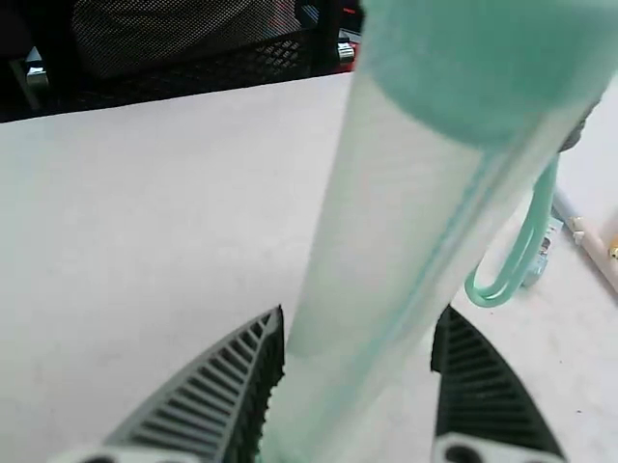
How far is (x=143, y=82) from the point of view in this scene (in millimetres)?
613

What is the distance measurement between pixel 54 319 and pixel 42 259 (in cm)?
5.6

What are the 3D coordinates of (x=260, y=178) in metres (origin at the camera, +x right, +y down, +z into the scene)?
(-0.043, -0.045, 0.370)

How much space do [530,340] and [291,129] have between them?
10.79 inches

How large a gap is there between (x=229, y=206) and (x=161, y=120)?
147 millimetres

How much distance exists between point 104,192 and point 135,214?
0.134 ft

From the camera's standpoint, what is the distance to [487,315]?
278mm

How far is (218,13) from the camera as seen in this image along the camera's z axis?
59.7 centimetres

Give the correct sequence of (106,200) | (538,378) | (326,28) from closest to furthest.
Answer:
1. (538,378)
2. (106,200)
3. (326,28)

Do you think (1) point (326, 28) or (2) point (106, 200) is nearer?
(2) point (106, 200)

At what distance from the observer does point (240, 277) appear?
0.975ft

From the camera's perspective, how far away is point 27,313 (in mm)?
277

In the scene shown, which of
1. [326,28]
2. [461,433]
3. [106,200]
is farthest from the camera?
[326,28]

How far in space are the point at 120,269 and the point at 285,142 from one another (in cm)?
18.8

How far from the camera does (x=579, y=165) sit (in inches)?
15.33

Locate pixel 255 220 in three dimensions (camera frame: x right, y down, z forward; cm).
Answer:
(-4.3, -0.9, 33.6)

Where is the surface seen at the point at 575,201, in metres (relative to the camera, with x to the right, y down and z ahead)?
(0.216, -0.025, 0.357)

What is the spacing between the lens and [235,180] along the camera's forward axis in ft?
1.21

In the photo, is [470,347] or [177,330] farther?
[177,330]

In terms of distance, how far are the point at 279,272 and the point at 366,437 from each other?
0.12m

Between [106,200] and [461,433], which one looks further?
[106,200]

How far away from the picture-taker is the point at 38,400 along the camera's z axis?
23.8cm

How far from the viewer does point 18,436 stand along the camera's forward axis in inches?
8.84
